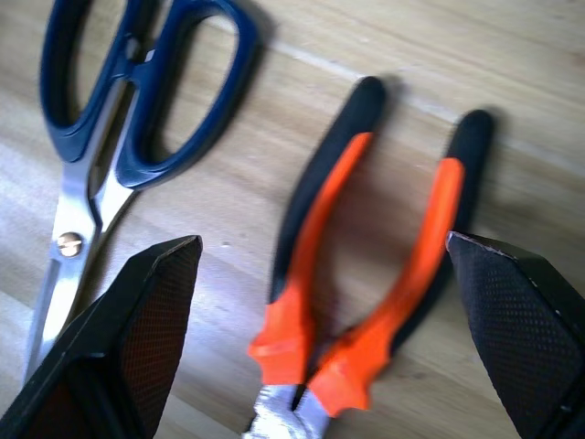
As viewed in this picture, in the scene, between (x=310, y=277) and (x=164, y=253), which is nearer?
(x=164, y=253)

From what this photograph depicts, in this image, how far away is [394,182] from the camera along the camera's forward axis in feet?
0.396

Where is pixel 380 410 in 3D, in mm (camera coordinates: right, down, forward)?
(32, 66, 124)

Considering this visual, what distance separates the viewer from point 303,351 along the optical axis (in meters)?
0.115

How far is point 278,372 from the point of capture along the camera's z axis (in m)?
0.116

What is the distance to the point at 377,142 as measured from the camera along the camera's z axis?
12.2 cm

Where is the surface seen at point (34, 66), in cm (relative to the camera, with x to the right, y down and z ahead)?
(-10.6, -6.4, 14.9)

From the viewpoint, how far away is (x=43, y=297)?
0.146 metres

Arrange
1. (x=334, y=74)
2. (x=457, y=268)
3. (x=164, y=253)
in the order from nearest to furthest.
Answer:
(x=164, y=253), (x=457, y=268), (x=334, y=74)

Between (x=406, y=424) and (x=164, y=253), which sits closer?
(x=164, y=253)

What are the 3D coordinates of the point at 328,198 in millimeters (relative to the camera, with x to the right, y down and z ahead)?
(13, -7, 117)

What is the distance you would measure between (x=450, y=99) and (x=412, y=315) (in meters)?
0.071

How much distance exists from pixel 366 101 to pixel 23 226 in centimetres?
14.9

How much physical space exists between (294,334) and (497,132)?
0.092m

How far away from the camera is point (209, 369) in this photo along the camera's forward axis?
0.138 m

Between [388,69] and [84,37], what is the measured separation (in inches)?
4.80

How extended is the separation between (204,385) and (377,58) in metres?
0.136

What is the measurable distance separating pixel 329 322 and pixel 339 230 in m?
0.033

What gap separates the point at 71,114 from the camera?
146 mm

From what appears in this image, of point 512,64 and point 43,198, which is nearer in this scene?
point 512,64

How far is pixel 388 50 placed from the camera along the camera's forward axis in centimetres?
12.1

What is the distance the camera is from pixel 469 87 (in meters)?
0.116

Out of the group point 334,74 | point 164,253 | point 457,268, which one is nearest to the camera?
point 164,253
